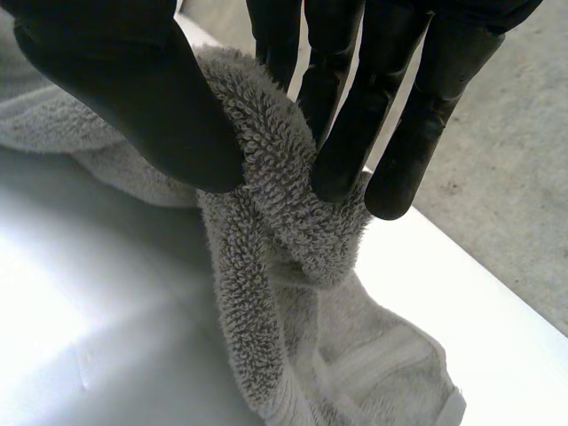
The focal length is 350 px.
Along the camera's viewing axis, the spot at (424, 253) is 57.8 centimetres out.
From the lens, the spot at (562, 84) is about 52.4 centimetres away.
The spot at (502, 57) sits 55.6 centimetres from the camera.
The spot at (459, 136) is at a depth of 61.3 centimetres.
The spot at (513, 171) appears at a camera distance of 58.0 centimetres.
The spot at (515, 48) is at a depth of 54.6 centimetres.
